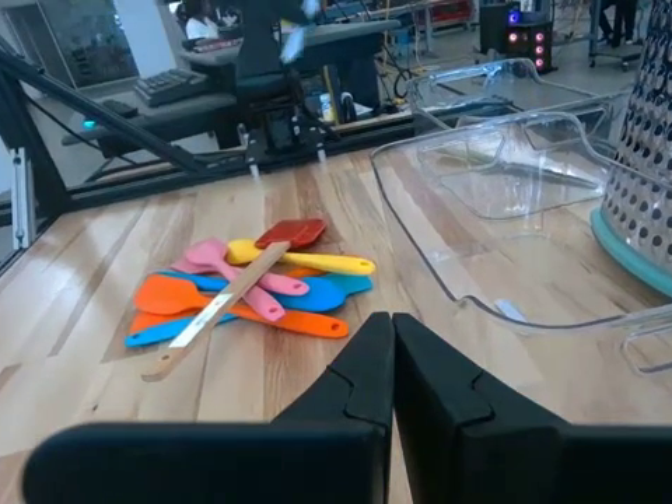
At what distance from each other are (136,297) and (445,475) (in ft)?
1.324

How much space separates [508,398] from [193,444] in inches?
1.79

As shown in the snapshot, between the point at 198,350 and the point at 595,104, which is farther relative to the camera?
the point at 595,104

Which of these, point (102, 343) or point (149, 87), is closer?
point (102, 343)

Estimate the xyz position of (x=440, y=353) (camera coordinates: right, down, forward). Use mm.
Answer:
(18, 18, 78)

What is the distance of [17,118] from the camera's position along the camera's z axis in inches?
25.90

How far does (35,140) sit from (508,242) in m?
0.674

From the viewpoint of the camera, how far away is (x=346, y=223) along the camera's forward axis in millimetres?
511

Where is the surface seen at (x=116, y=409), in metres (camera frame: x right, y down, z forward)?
(-0.152, 0.110, 0.319)

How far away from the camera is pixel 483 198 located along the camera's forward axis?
0.503 meters

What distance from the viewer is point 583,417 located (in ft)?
0.802

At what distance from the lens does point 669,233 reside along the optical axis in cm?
29.1

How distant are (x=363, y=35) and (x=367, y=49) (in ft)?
0.119

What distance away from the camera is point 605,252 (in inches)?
14.65

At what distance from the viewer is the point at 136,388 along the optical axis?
335 millimetres

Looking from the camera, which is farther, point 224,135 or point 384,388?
point 224,135

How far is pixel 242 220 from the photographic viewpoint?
1.874 feet

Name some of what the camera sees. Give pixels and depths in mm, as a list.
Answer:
- pale wooden handle (216,311): 330 mm
